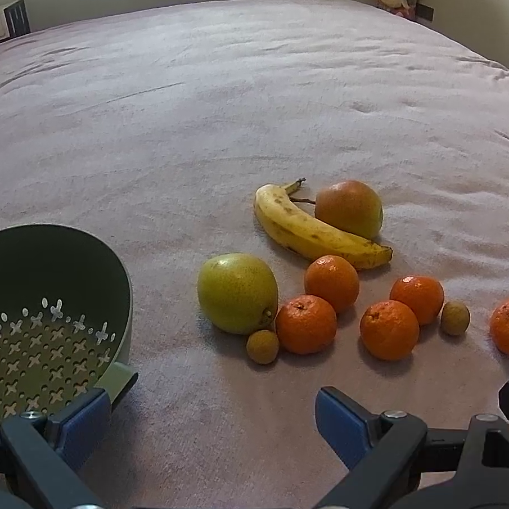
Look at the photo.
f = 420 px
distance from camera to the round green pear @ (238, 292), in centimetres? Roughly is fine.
30 centimetres, roughly.
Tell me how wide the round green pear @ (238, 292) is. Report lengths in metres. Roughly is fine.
I'd estimate 0.06 metres.
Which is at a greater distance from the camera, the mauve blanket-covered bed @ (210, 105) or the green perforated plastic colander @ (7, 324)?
The mauve blanket-covered bed is more distant.
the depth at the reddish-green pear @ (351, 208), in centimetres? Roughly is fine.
The camera is 36 centimetres from the reddish-green pear @ (351, 208).
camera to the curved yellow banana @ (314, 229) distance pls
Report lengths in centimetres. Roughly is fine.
Depth: 36 centimetres.
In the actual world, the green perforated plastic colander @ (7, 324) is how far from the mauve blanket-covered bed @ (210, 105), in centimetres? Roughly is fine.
Looks like 47 centimetres.
